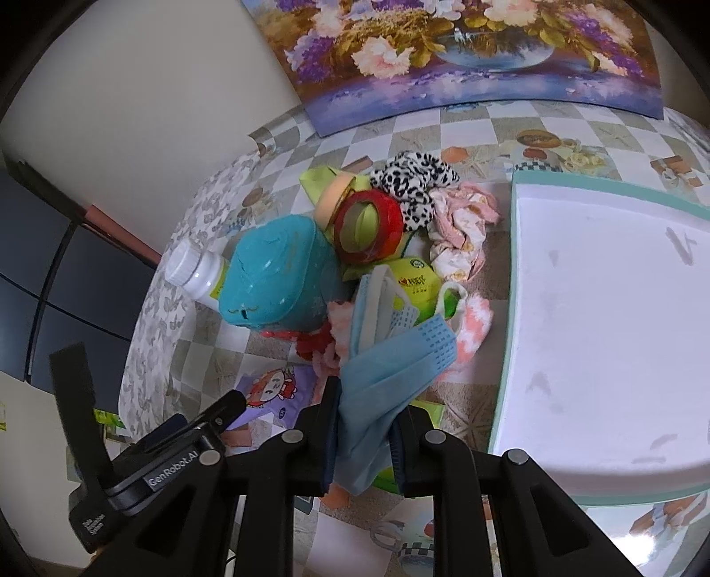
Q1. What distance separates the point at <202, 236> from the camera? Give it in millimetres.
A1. The point at <202, 236> sits about 468 mm away.

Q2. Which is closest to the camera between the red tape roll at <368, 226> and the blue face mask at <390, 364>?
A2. It's the blue face mask.

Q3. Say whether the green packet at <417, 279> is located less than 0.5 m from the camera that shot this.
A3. yes

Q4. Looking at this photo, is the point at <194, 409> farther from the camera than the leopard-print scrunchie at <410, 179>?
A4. yes

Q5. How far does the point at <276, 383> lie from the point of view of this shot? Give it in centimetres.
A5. Approximately 20.6 cm.

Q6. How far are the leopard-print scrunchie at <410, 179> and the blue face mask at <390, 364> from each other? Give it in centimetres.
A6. I'd say 13.5 cm.

